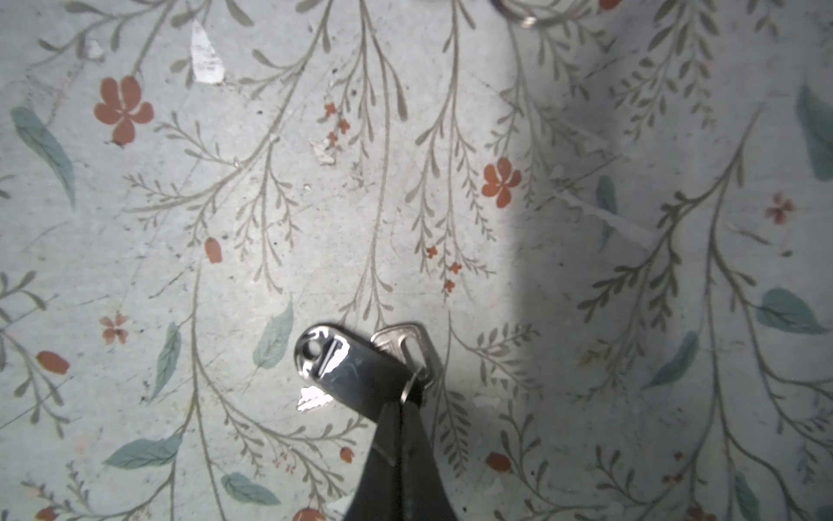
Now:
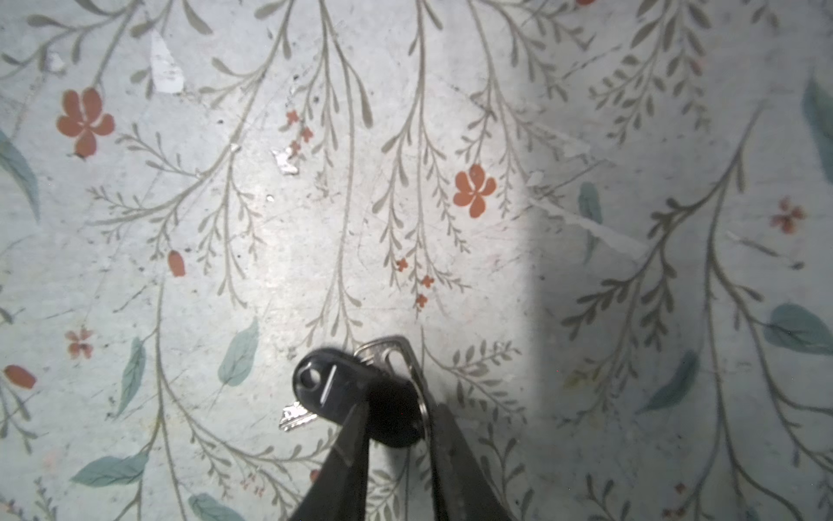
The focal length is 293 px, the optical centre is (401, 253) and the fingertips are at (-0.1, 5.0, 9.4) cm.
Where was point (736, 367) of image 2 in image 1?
[730, 345]
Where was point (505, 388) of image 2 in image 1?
[525, 367]
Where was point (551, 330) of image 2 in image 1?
[567, 313]
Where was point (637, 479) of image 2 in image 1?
[641, 449]
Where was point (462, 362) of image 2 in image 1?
[486, 343]
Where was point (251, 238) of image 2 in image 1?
[288, 226]
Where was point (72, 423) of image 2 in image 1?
[105, 407]
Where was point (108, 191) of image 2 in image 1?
[145, 178]
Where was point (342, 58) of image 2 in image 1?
[380, 53]
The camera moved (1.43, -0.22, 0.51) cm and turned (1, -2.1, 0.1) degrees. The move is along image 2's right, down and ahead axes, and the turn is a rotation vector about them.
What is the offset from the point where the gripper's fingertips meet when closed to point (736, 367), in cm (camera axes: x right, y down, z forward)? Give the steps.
Same point in image 1: (730, 345)
Lens distortion: small
Corrected for the turn = (730, 345) rotated by (-1, 2.1, -0.1) degrees = (758, 354)
Parallax in x = 758 - 736 = 22 px
Pixels from centre = 758 - 401 = 357 px
Depth = (focal length * move right - pixels from centre * move ahead) / parallax = (293 * 1.43 - 357 * 0.51) / 22 = (418.99 - 182.07) / 22 = 236.92 / 22 = 10.8 cm
Right of the camera ~ 12.4 cm
Down from the camera ~ 3.9 cm
Offset = (right, down, depth) - fingertips = (12.4, 3.9, 10.8) - (-0.1, 5.0, 9.4) = (12.5, -1.1, 1.4) cm
Between the fingers? no
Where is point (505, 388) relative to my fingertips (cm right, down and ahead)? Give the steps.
Same point in image 1: (525, 367)
Lens distortion: small
Corrected for the turn = (525, 367) rotated by (-1, 2.1, -0.1) degrees = (539, 375)
Parallax in x = 539 - 505 = 34 px
Pixels from centre = 539 - 401 = 138 px
Depth = (focal length * move right - pixels from centre * move ahead) / parallax = (293 * 1.43 - 138 * 0.51) / 34 = (418.99 - 70.38) / 34 = 348.61 / 34 = 10.3 cm
Right of the camera ~ 3.7 cm
Down from the camera ~ 4.5 cm
Offset = (right, down, depth) - fingertips = (3.7, 4.5, 10.3) - (-0.1, 5.0, 9.4) = (3.8, -0.5, 0.9) cm
Between the fingers? maybe
